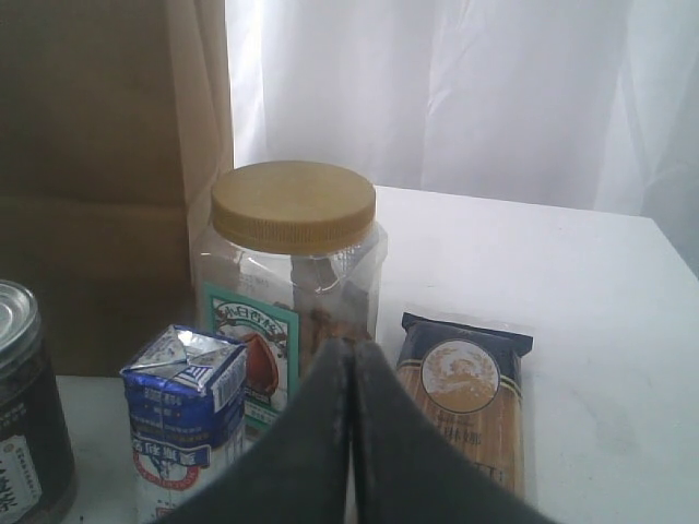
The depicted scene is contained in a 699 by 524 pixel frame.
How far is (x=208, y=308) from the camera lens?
0.309 meters

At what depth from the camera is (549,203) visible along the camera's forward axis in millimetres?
781

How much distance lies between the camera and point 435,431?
0.082m

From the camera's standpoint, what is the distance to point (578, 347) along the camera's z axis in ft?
1.484

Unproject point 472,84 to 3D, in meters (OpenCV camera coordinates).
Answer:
(0.168, -0.210, 0.730)

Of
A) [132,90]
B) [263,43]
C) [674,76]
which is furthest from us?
[263,43]

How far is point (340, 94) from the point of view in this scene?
777 mm

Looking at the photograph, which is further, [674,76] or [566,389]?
[674,76]

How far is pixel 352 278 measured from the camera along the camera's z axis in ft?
0.972

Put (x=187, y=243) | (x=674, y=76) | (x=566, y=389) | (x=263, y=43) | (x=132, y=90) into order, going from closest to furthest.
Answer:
(x=132, y=90) → (x=187, y=243) → (x=566, y=389) → (x=674, y=76) → (x=263, y=43)

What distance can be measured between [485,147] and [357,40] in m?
0.232

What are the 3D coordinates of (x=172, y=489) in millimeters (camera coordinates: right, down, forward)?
(-84, 120, 261)

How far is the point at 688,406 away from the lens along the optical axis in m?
0.396

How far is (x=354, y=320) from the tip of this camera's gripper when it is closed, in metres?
0.195

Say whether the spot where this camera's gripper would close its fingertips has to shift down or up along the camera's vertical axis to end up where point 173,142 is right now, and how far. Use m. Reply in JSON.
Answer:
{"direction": "up", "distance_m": 0.087}

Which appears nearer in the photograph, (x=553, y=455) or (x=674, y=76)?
(x=553, y=455)

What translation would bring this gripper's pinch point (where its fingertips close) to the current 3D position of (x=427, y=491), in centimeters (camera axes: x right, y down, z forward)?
(1.0, -0.2, -5.5)

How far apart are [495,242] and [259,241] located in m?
0.407

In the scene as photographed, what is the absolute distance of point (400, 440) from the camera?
7.9cm

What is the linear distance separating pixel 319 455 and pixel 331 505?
0.012 meters

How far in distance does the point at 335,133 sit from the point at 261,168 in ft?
1.609

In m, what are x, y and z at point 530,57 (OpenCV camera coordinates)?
(0.234, -0.235, 0.697)

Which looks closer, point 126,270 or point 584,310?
point 126,270

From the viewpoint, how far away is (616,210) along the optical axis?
2.493 feet

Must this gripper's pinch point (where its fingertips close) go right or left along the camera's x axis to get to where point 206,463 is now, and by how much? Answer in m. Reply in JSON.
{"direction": "left", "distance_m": 0.065}

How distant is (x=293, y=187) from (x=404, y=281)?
9.95 inches
